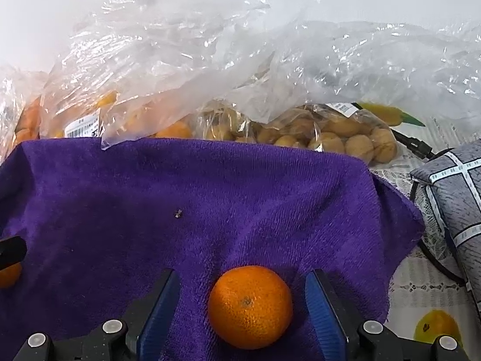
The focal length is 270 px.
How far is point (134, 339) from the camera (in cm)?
6.7
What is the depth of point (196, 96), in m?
0.173
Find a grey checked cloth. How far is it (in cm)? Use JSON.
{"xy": [474, 192], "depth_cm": 12.5}
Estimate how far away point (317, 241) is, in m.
0.149
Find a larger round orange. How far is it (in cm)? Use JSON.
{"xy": [251, 307], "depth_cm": 11.1}
